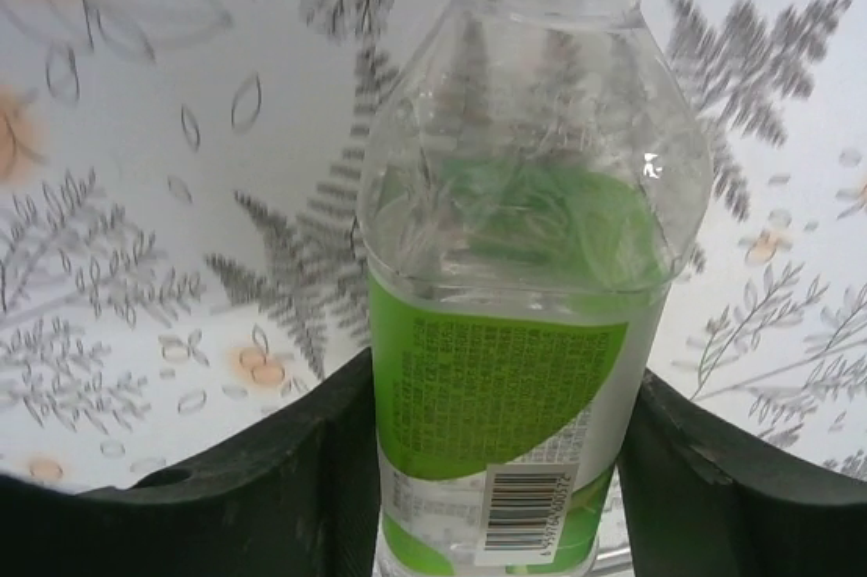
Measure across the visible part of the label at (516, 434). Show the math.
Actual size ~ 4.6 cm
Edges: (377, 423), (621, 443)
Apparent size = sqrt((621 - 377)**2 + (443 - 423)**2) = 245 px
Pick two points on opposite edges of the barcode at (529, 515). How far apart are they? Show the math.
Actual size ~ 1.6 cm
Edges: (484, 510), (563, 520)
Apparent size = sqrt((563 - 484)**2 + (520 - 510)**2) = 80 px
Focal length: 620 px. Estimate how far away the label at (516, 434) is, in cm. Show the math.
Distance = focal length * actual size / apparent size = 620 * 4.6 / 245 = 11.6 cm
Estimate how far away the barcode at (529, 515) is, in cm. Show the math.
Distance = focal length * actual size / apparent size = 620 * 1.6 / 80 = 12.4 cm
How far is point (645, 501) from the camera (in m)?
0.111
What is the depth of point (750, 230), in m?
0.163
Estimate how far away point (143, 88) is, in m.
0.125
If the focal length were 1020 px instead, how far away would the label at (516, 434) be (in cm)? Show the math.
Distance = focal length * actual size / apparent size = 1020 * 4.6 / 245 = 19.2 cm
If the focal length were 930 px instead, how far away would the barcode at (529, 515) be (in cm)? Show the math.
Distance = focal length * actual size / apparent size = 930 * 1.6 / 80 = 18.6 cm
